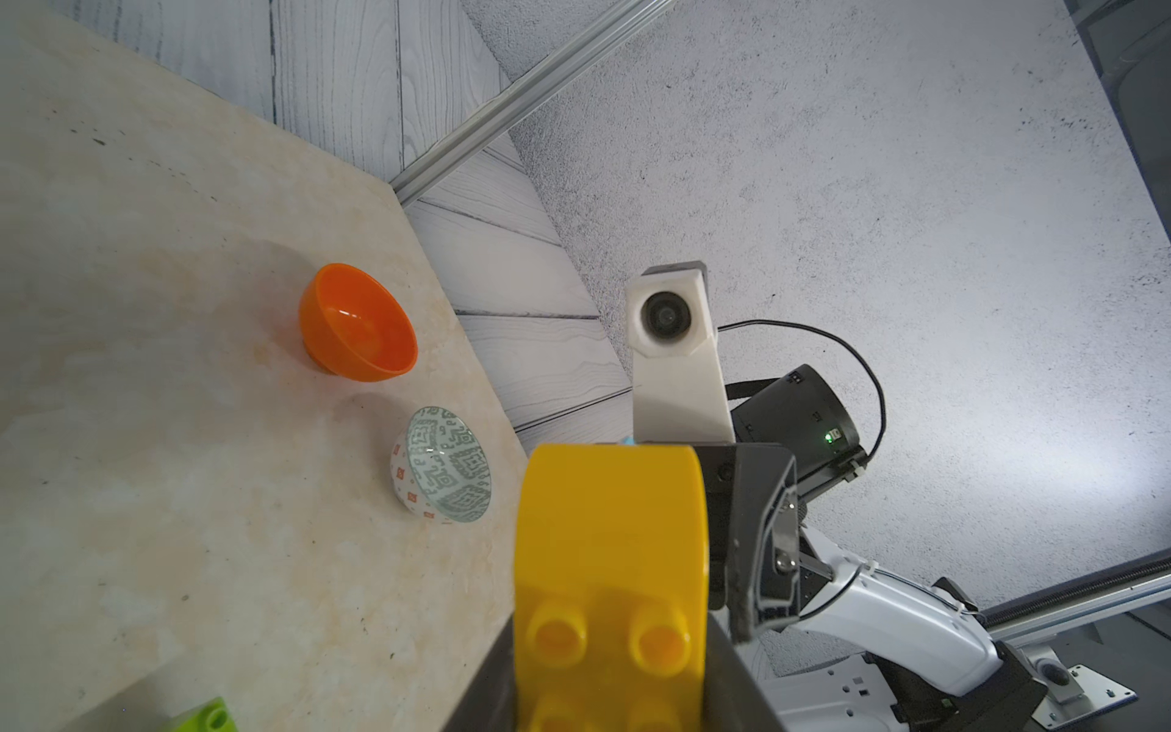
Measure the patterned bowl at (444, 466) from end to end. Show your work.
True span ≈ 11.5 cm
Edge pixels: (441, 407), (441, 523)
Apparent span = 523 - 407 = 116 px
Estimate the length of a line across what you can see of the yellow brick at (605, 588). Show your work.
True span ≈ 3.3 cm
Edge pixels: (515, 588), (709, 589)
Apparent span = √((709 - 515)² + (589 - 588)²) = 194 px
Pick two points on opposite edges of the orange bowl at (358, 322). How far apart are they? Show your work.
True span ≈ 10.1 cm
Edge pixels: (319, 366), (391, 294)
Apparent span = √((391 - 319)² + (366 - 294)²) = 102 px
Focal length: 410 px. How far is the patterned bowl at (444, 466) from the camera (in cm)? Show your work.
Depth = focal length × true span / apparent span = 410 × 11.5 / 116 = 40.6 cm
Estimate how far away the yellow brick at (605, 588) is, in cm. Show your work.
Depth = focal length × true span / apparent span = 410 × 3.3 / 194 = 7.0 cm
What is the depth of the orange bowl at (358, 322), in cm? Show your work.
Depth = focal length × true span / apparent span = 410 × 10.1 / 102 = 40.6 cm
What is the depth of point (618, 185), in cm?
65.6
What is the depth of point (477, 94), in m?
0.63
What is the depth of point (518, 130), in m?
0.68
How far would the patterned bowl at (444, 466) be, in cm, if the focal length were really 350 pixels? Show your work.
Depth = focal length × true span / apparent span = 350 × 11.5 / 116 = 34.7 cm
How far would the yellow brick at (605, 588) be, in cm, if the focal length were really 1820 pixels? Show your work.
Depth = focal length × true span / apparent span = 1820 × 3.3 / 194 = 31.0 cm
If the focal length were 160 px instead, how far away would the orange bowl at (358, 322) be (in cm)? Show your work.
Depth = focal length × true span / apparent span = 160 × 10.1 / 102 = 15.8 cm
